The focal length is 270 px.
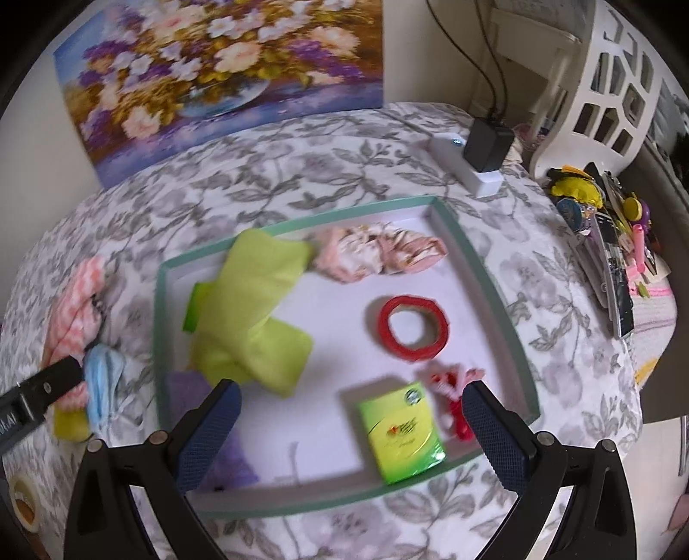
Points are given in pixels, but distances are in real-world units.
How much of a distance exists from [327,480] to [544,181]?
0.499 m

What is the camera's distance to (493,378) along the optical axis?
0.633 feet

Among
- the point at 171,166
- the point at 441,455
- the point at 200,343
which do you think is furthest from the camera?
the point at 171,166

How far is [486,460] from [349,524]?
118mm

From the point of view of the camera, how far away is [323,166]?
303 mm

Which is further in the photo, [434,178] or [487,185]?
[434,178]

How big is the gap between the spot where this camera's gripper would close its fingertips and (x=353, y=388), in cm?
6.9

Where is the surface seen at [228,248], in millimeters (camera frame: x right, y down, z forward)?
(-114, -52, 227)

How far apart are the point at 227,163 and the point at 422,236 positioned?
0.981ft

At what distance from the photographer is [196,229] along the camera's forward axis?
264mm

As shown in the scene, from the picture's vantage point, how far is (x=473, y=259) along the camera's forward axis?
0.217 m

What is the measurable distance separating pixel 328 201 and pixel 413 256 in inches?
4.94

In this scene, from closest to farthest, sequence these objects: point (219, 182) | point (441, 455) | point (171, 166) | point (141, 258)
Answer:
point (441, 455) → point (141, 258) → point (219, 182) → point (171, 166)

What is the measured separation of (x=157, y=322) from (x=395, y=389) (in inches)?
8.28

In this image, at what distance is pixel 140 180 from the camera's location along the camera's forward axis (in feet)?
1.068

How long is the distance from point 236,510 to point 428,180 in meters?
0.399

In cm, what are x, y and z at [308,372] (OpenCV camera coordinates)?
(-3.2, 5.3, 19.7)

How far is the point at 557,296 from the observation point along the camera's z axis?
0.748 ft

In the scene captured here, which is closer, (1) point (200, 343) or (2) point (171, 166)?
(1) point (200, 343)

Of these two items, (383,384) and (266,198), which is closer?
(383,384)

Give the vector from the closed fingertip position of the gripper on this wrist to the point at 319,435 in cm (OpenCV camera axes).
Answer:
(-2.3, 6.1, 4.8)

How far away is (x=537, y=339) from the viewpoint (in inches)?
8.21

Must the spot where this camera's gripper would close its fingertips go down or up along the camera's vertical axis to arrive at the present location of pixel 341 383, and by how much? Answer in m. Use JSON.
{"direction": "down", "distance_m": 0.024}

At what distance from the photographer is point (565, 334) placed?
21.0 cm

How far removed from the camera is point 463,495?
15.4 centimetres

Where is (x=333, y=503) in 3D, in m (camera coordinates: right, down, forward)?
(-0.011, 0.132, 0.138)

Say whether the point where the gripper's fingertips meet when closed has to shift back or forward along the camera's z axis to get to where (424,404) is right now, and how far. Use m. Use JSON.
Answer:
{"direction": "forward", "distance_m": 0.036}
